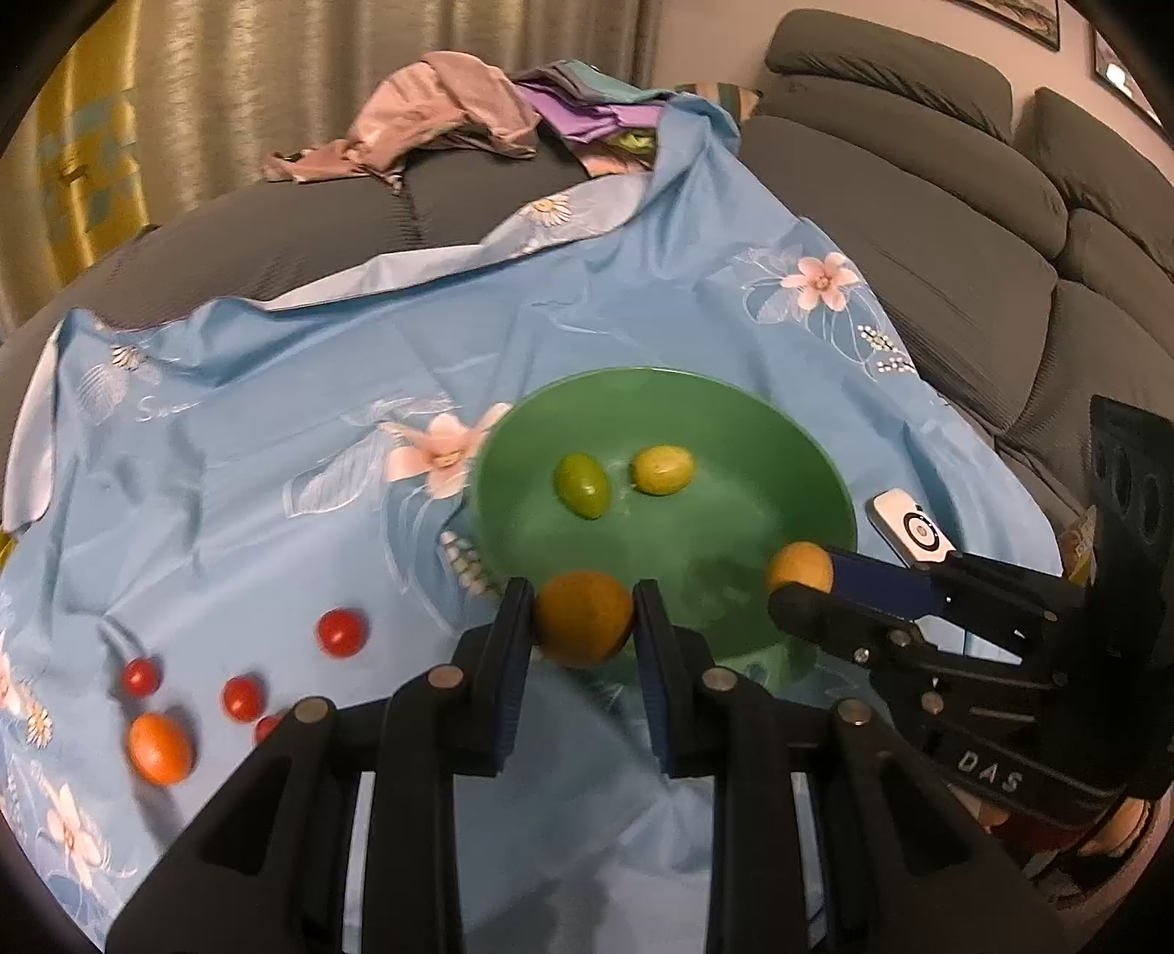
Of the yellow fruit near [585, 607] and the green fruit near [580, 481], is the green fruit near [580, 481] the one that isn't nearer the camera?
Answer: yes
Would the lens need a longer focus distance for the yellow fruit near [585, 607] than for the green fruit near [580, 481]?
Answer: no
